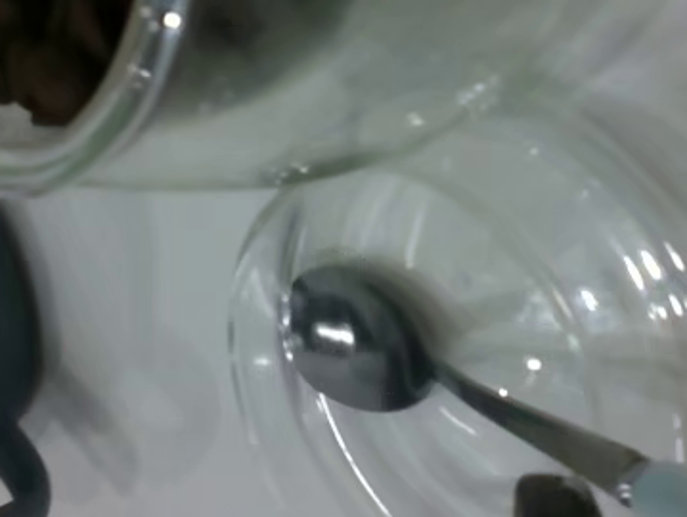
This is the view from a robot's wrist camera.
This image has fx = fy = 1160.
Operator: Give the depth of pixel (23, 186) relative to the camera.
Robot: About 0.134 m.
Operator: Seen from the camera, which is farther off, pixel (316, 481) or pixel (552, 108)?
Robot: Pixel (316, 481).
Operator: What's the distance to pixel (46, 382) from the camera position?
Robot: About 0.293 m.
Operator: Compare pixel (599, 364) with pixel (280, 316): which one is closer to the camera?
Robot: Pixel (599, 364).
